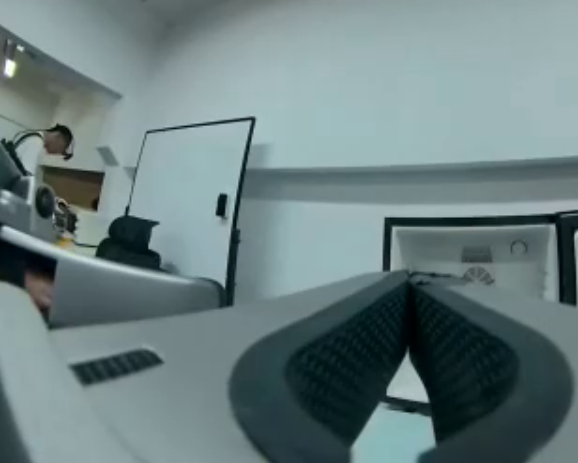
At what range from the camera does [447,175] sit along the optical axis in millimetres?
1055

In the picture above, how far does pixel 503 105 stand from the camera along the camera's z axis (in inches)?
32.09

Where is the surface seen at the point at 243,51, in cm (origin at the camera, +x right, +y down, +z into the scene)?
(-41.5, -122.6, 185.0)

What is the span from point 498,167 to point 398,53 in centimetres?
74.5

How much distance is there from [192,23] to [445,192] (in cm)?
287.1

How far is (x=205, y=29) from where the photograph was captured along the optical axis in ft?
7.44

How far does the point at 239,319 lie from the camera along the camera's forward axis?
0.09m

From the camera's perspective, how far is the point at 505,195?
89.8 centimetres

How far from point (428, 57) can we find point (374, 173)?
623mm

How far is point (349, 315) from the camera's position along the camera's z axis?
3.36 inches

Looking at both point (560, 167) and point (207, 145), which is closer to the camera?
point (560, 167)

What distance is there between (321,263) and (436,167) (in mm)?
722

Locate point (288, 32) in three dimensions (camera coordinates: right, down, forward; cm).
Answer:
(-9.6, -124.4, 159.3)

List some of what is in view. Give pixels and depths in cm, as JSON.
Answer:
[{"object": "fridge", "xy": [475, 259], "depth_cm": 69.6}]

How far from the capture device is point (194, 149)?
68.33 inches

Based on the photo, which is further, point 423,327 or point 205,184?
point 205,184

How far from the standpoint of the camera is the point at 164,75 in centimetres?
255.5

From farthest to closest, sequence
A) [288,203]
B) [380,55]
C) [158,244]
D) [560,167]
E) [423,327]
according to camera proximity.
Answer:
[158,244] > [288,203] > [380,55] > [560,167] > [423,327]
